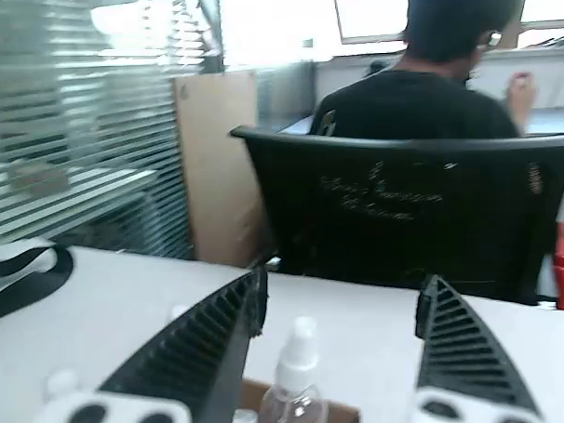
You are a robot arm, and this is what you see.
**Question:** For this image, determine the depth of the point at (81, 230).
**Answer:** It's 39.5 inches away.

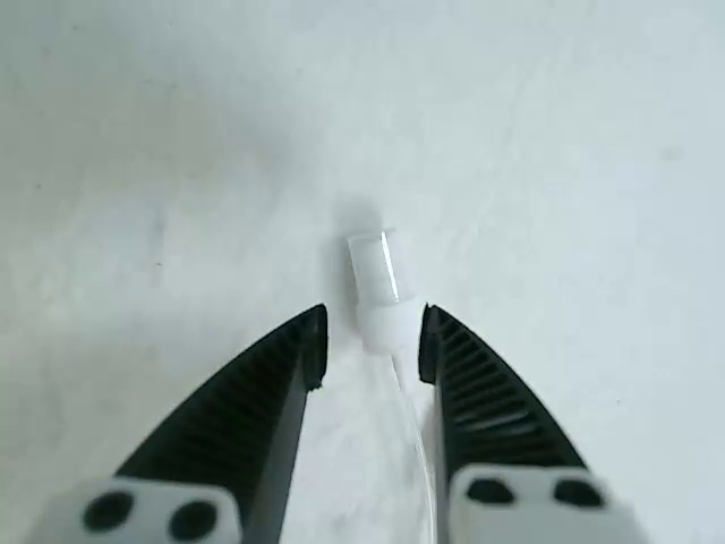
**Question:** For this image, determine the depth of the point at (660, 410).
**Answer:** It's 9.0 inches away.

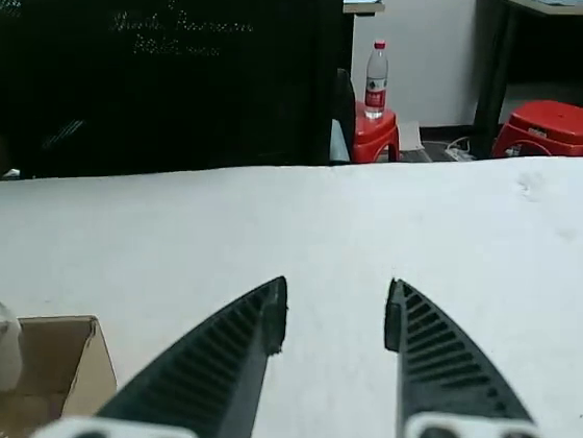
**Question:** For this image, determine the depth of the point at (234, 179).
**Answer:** It's 16.6 inches away.

